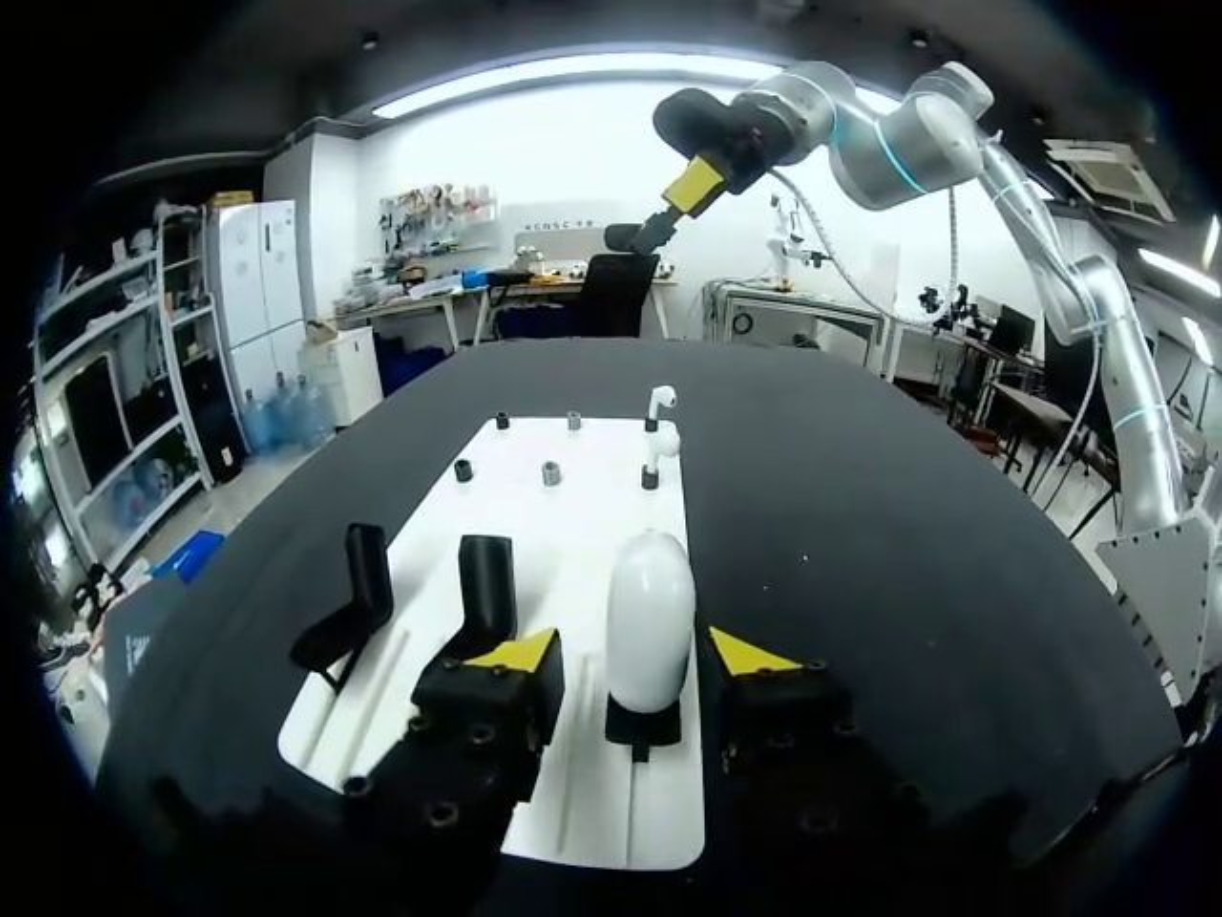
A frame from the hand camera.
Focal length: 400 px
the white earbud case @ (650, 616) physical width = 0.022 m
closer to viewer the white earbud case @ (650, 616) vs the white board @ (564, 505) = The white earbud case
